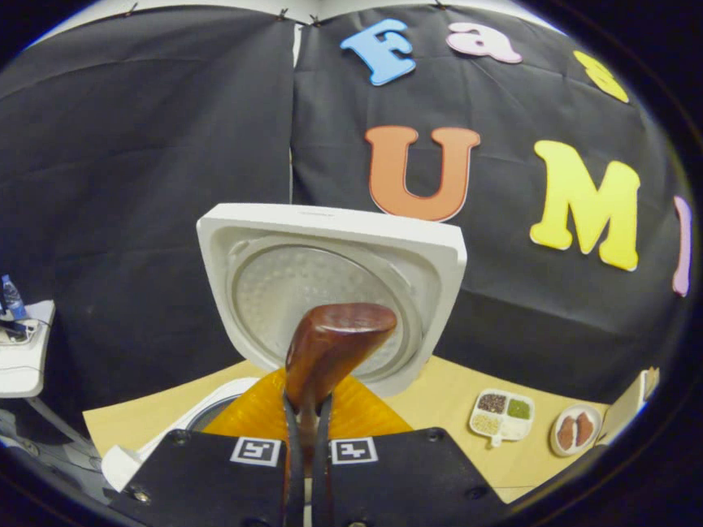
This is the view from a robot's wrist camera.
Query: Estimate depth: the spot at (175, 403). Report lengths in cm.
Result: 32.6cm.
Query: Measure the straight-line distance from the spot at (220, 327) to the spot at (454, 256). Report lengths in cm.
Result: 87.3cm.
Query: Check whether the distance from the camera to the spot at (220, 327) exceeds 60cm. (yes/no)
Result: Yes.
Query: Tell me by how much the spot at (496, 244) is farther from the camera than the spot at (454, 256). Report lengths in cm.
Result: 42.9cm.
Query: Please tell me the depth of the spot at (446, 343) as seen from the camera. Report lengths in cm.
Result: 65.9cm.
